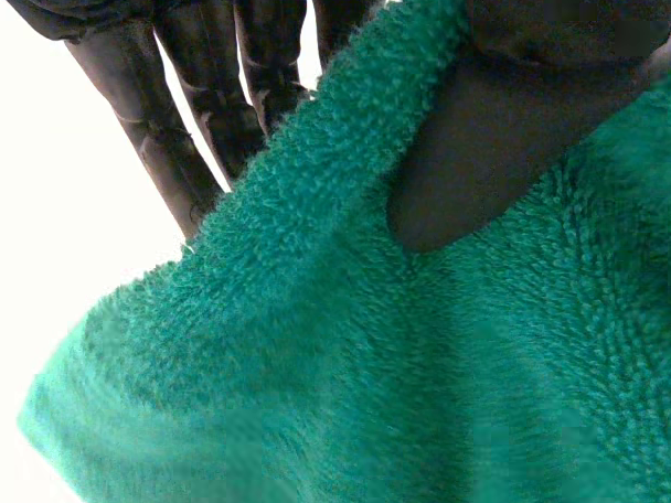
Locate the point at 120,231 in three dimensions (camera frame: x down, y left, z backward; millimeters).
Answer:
(-26, 275, -551)

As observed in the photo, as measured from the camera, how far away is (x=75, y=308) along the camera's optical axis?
0.535m

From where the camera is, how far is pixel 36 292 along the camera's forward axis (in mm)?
523

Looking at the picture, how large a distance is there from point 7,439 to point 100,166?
1.123 feet

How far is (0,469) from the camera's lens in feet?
1.525

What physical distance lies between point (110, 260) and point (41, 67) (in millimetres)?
249

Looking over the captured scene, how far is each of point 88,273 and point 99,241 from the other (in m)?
0.042

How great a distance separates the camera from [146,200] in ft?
1.837

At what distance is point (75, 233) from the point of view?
0.535 m

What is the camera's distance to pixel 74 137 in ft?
1.754

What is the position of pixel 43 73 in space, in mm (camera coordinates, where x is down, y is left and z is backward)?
(-218, 357, -525)

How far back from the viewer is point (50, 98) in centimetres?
52.7

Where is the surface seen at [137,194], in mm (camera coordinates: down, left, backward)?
(-73, 256, -556)

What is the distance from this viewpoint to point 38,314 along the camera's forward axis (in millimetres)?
523

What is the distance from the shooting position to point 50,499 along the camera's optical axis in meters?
0.466
